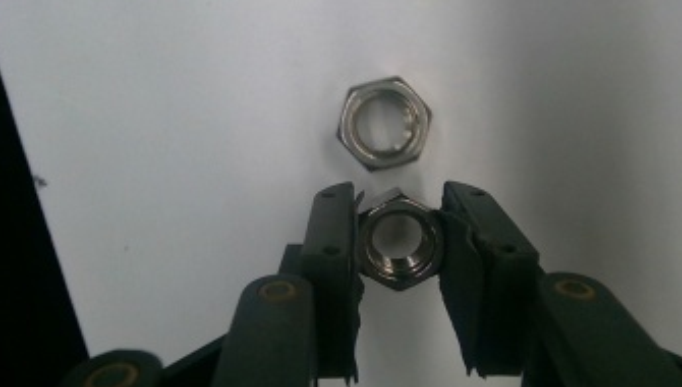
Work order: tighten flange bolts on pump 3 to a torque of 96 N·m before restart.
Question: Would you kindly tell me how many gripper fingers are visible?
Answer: Two fingers

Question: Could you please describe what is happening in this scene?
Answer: A dark two-fingered gripper is positioned around a shiny hexagonal piece with a round hole, on or above a pale surface. Another similar piece lies just beyond it, and a black area is visible along the left side.

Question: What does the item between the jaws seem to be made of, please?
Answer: Shiny metal

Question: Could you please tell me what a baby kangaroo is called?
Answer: A baby kangaroo is called a joey.

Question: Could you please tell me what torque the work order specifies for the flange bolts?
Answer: 96 N·m

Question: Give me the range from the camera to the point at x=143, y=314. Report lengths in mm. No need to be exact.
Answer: 123 mm.

